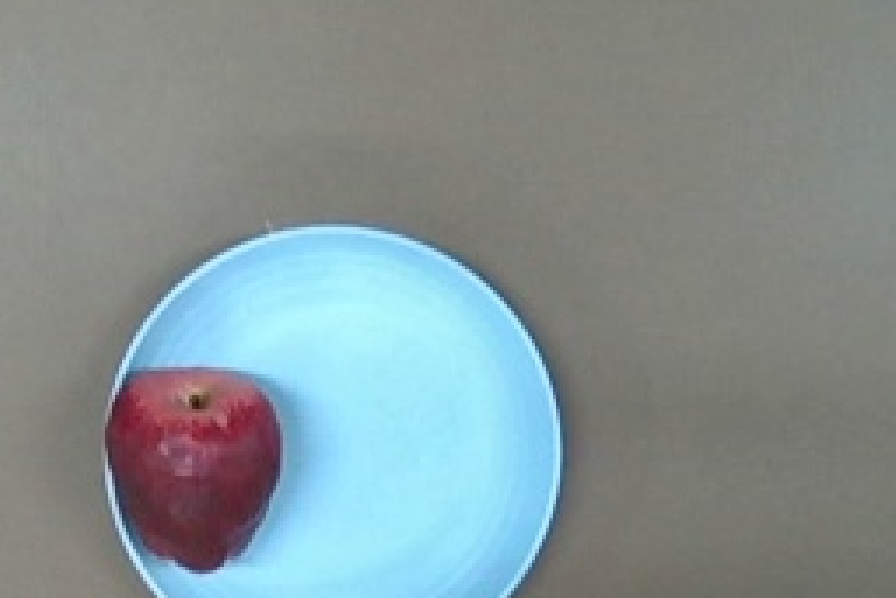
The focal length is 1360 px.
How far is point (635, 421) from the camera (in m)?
0.608
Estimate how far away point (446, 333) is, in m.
0.597
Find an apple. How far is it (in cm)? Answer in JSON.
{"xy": [197, 449], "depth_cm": 55.2}
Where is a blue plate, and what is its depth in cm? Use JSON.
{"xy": [414, 501], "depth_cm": 61.2}
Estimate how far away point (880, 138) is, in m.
0.583
